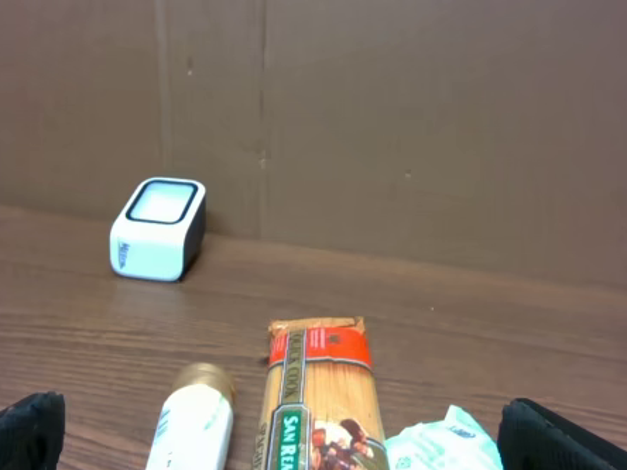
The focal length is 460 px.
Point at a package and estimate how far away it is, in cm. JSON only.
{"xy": [319, 458], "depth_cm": 26.5}
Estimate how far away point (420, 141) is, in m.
0.561
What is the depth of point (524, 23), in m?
0.489
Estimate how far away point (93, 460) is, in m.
0.305
